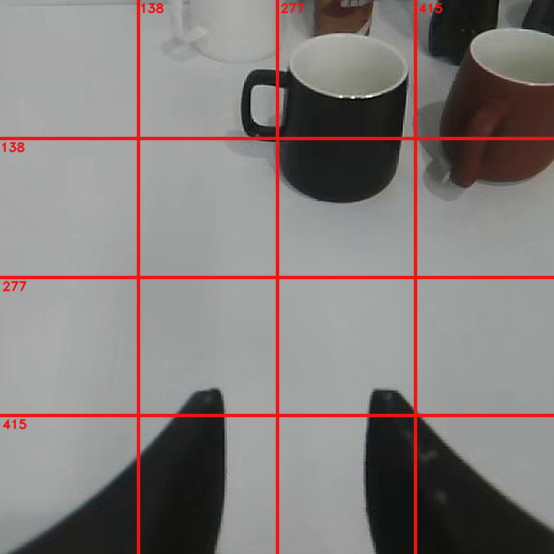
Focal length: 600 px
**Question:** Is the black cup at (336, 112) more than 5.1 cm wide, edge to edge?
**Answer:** yes

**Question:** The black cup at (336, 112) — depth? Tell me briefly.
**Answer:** 38.4 cm.

